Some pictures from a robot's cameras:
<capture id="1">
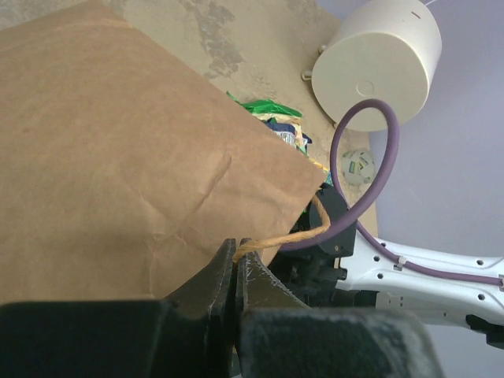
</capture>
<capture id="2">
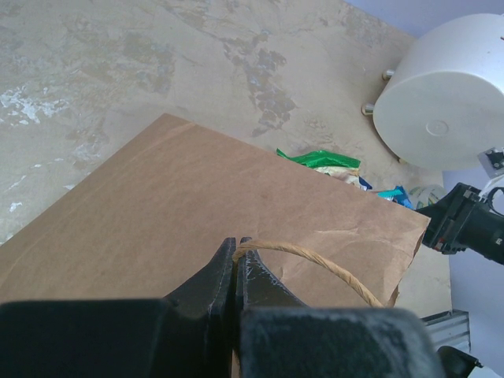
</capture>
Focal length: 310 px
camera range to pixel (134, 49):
43 cm
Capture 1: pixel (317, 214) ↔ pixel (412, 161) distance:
73 cm
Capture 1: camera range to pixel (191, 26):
53 cm
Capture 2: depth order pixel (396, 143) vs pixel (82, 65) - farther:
Pixel (396, 143)
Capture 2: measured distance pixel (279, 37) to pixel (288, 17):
5 cm
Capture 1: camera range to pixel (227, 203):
20 cm
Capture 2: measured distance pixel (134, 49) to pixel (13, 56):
14 cm
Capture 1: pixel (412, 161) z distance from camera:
86 cm
